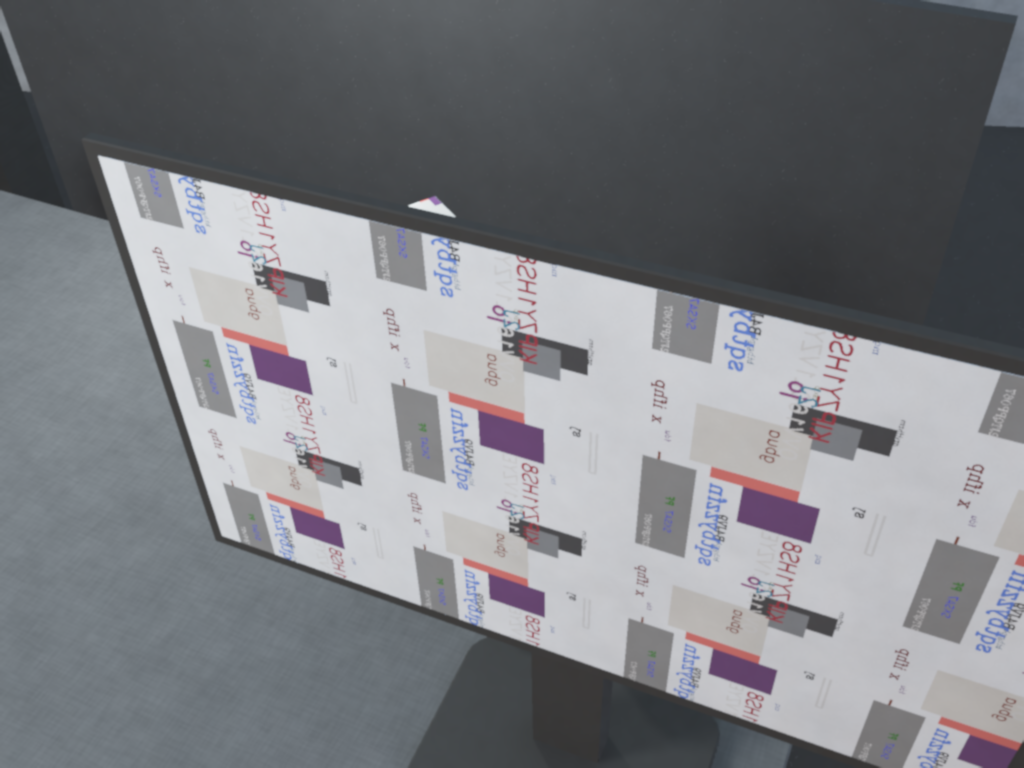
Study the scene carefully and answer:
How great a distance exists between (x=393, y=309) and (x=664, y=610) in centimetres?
25.3

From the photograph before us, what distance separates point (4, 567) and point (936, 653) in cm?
82.3

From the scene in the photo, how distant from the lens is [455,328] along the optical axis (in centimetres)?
58.7

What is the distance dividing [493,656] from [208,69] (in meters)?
1.093

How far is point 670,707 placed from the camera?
897mm

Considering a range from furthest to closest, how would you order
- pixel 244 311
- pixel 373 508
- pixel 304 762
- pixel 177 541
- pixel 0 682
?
pixel 177 541, pixel 0 682, pixel 304 762, pixel 373 508, pixel 244 311

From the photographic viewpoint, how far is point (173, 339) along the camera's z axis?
69.8 cm

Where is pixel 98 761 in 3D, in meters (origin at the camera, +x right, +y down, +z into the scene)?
(-0.332, 0.303, 0.885)

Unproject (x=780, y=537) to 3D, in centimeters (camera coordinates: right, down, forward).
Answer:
(14.4, 8.3, 59.3)

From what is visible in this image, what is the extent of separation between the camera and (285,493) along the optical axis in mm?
766

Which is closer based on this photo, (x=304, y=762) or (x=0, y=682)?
(x=304, y=762)

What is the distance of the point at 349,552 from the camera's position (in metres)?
0.783

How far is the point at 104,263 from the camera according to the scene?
4.471 feet

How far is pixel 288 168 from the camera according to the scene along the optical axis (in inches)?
67.47

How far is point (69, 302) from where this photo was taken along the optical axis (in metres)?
1.309

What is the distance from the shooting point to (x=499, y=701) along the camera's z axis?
2.966 ft

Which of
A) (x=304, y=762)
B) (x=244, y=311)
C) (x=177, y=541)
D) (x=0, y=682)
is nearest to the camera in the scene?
(x=244, y=311)

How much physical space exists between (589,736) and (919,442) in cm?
42.8

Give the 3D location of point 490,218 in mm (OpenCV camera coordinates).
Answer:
(-31, -241, 1605)

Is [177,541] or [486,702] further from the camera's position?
[177,541]

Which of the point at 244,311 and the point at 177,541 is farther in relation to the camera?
the point at 177,541

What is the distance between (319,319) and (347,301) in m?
0.029

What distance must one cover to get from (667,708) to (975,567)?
0.400m
